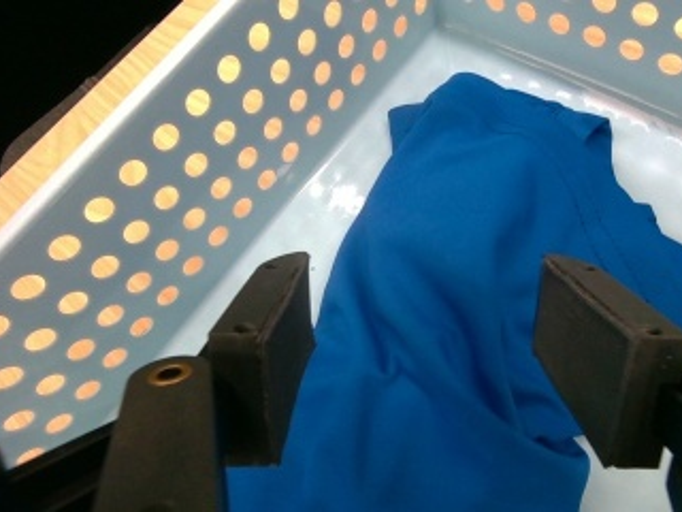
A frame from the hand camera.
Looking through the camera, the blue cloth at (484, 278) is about 5.0 in away.
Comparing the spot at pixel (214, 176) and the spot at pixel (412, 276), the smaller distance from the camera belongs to the spot at pixel (412, 276).
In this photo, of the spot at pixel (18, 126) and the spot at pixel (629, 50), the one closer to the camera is the spot at pixel (629, 50).
